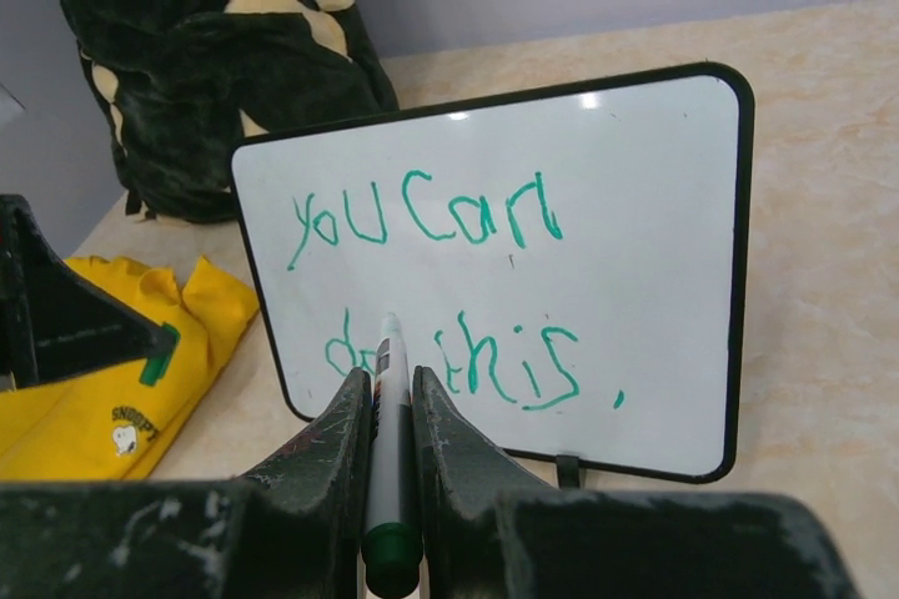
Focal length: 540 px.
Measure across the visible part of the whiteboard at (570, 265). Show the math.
True size ≈ 29.5 cm
Edge pixels: (249, 251), (744, 274)
Size in the image = √((744 - 249)² + (274 - 251)²) = 496 px
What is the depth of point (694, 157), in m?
0.236
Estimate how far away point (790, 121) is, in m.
0.441
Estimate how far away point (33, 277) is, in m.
0.277
